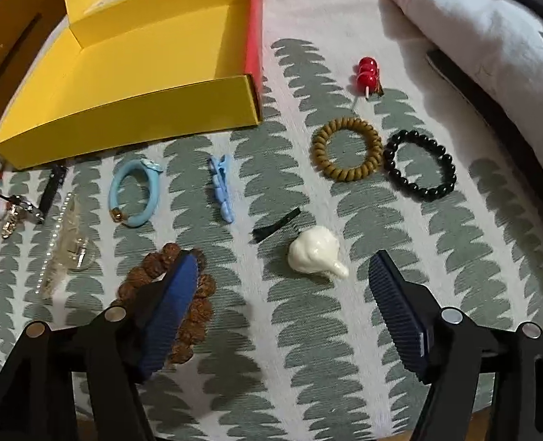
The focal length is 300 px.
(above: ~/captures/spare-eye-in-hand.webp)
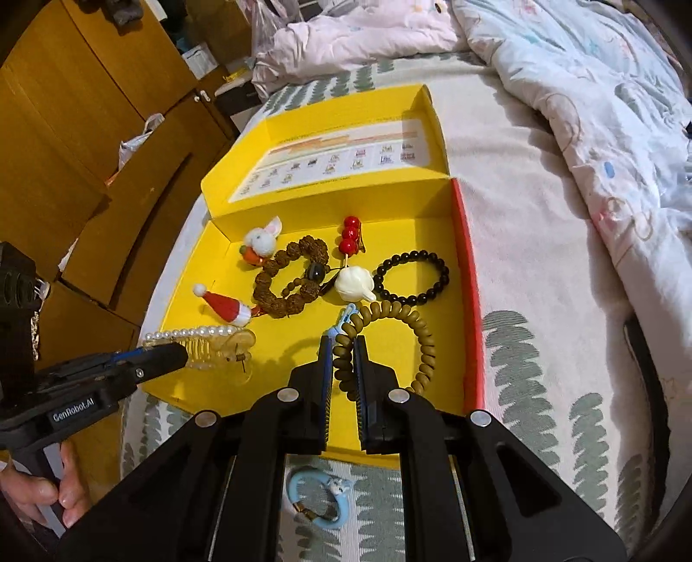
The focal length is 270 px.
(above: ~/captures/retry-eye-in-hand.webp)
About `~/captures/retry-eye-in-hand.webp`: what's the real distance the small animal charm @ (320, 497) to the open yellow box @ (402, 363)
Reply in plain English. The direct distance between the small animal charm @ (320, 497) and the open yellow box @ (402, 363) works out to 0.147 m.
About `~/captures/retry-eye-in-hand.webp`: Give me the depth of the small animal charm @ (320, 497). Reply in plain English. The camera is separated from the small animal charm @ (320, 497) by 0.180 m.
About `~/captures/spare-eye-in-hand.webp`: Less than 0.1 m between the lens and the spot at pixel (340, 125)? Nope
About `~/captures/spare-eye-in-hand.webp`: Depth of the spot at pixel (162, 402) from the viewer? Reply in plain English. From the lens, the spot at pixel (162, 402) is about 0.197 m away.
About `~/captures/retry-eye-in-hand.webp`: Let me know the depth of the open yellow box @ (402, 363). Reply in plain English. The distance from the camera to the open yellow box @ (402, 363) is 0.212 m.
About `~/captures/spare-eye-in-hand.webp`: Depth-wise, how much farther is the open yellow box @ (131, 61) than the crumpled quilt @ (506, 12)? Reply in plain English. From the camera, the open yellow box @ (131, 61) is more distant than the crumpled quilt @ (506, 12) by 0.148 m.
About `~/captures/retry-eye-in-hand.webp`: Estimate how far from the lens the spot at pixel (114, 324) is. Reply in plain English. The camera sees the spot at pixel (114, 324) at a depth of 0.821 m.
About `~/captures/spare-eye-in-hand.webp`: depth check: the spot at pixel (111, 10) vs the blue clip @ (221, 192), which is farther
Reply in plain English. Of the two, the spot at pixel (111, 10) and the blue clip @ (221, 192), the farther is the spot at pixel (111, 10).
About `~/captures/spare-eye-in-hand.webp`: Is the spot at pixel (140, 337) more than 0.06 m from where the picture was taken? Yep
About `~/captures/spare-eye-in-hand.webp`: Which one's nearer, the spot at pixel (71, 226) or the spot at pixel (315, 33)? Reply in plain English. In the depth comparison of the spot at pixel (71, 226) and the spot at pixel (315, 33), the closer one is the spot at pixel (71, 226).
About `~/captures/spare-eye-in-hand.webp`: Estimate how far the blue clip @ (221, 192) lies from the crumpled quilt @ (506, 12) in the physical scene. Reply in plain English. The estimated distance from the blue clip @ (221, 192) to the crumpled quilt @ (506, 12) is 0.329 m.
